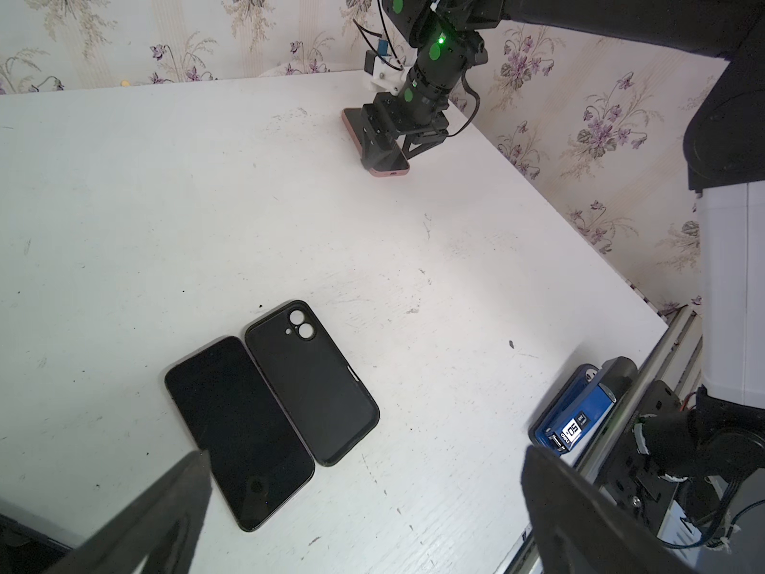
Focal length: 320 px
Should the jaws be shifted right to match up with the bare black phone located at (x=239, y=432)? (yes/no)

No.

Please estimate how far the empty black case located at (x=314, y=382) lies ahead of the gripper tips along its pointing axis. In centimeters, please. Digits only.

18.7

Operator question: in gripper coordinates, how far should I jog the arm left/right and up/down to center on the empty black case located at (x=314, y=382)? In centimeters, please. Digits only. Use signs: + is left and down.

[5.7, 14.4]

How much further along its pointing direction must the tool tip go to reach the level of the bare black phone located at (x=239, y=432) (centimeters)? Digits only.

13.7

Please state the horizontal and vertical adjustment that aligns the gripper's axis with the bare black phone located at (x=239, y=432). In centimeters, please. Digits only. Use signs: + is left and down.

[11.6, 15.2]

